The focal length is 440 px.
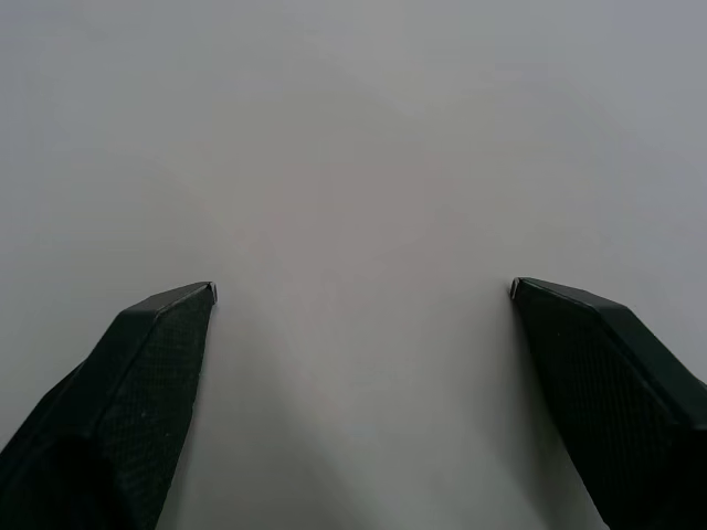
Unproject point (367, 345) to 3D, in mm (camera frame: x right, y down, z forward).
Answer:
(4, 17, 95)

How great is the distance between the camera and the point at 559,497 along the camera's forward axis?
0.08 metres

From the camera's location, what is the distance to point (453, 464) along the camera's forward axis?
0.08 metres

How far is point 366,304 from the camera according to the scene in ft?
0.33

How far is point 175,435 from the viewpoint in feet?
0.25

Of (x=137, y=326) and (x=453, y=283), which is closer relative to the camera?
(x=137, y=326)

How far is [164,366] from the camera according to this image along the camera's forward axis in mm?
72

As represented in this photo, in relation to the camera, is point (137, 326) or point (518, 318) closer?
point (137, 326)

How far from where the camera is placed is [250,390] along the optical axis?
0.09m

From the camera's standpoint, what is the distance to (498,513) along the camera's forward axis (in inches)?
3.11

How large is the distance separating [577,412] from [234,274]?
3.01 inches

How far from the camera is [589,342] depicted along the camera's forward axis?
71 mm

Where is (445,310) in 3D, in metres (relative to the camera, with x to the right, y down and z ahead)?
(0.022, 0.011, 0.099)

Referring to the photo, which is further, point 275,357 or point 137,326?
point 275,357

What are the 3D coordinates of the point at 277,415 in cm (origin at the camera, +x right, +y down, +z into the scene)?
(-1.4, 3.1, 8.8)

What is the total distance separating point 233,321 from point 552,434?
71mm

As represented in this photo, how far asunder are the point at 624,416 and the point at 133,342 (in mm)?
73

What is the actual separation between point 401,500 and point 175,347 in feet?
0.16

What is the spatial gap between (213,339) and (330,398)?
0.03 metres

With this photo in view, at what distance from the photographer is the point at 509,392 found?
0.09m

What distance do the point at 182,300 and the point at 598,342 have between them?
71 millimetres
